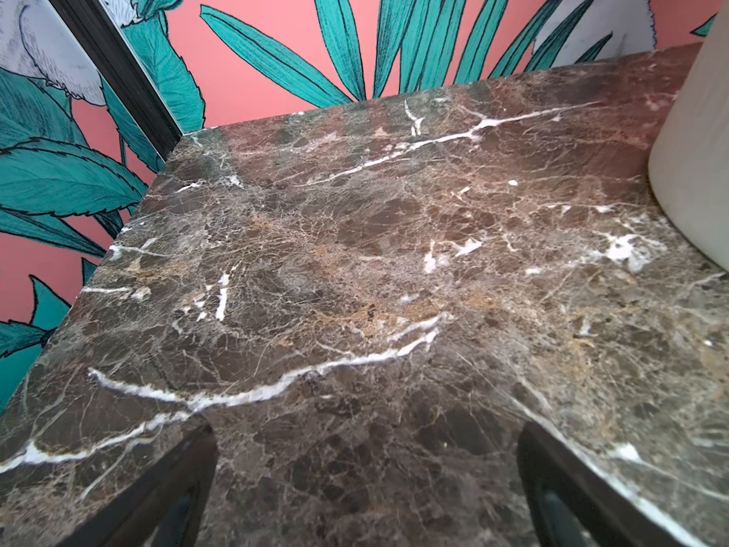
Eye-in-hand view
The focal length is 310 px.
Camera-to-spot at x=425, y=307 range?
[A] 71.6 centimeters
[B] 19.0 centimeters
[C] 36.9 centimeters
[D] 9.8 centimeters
[B] 19.0 centimeters
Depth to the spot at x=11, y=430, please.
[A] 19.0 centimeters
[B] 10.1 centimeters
[A] 19.0 centimeters
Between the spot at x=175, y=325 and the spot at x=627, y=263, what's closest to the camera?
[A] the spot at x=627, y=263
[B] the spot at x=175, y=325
[A] the spot at x=627, y=263
